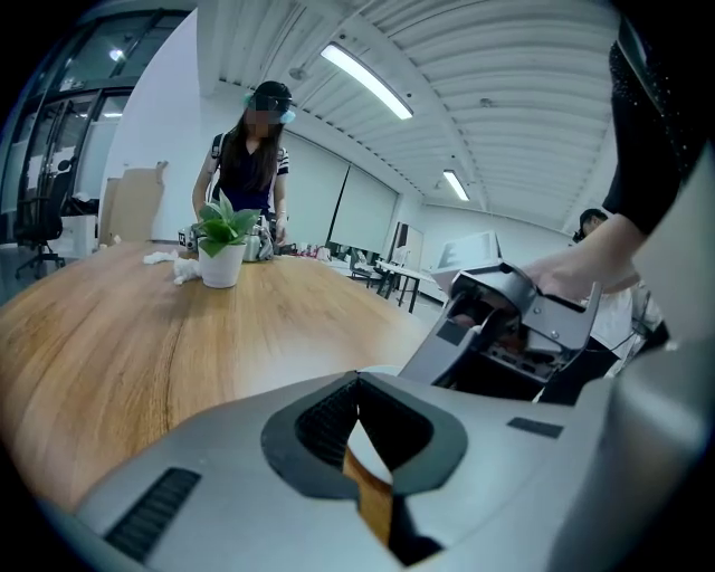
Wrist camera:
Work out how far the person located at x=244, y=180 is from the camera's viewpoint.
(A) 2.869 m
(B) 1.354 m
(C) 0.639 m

(C) 0.639 m

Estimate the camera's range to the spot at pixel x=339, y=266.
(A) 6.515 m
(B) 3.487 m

(B) 3.487 m

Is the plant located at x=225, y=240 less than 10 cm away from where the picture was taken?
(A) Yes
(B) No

(B) No

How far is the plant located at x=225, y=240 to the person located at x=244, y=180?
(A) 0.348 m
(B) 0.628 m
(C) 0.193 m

(B) 0.628 m

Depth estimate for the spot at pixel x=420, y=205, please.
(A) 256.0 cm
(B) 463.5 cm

(B) 463.5 cm

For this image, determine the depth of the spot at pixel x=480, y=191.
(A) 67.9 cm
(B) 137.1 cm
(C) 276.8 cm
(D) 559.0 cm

(C) 276.8 cm

